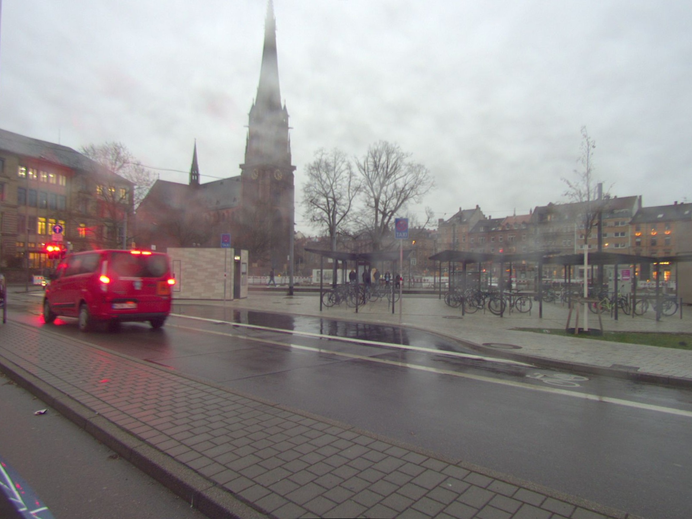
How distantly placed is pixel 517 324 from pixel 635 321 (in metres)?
5.11

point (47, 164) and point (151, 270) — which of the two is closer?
point (151, 270)

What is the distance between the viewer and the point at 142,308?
1010cm

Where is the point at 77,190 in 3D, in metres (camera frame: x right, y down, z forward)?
(-49.28, -12.38, 79.08)

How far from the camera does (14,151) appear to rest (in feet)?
232

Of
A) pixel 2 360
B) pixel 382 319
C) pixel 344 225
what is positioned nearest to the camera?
pixel 2 360

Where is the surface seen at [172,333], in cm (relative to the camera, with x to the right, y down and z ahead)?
(-422, 175, 1049)

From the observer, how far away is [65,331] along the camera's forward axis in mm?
10838

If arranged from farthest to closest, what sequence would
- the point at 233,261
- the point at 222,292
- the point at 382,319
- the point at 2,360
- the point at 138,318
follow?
the point at 222,292 → the point at 233,261 → the point at 382,319 → the point at 138,318 → the point at 2,360

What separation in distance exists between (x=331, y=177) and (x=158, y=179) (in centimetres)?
2717

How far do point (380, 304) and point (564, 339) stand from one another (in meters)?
12.5

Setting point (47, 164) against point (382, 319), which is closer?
point (382, 319)

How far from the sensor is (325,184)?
65368 mm

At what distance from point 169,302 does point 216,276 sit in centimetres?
1293

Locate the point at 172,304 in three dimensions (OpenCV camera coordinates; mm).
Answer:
(-4309, 1092, 10709)

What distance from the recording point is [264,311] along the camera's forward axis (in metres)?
17.8

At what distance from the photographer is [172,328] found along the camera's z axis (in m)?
10.6

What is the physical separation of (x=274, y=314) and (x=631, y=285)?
68.3ft

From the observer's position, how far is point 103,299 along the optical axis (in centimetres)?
977

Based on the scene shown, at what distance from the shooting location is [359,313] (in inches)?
705

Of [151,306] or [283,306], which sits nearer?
[151,306]

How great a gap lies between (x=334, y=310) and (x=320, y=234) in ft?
144

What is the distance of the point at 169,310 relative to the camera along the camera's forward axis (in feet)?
34.9
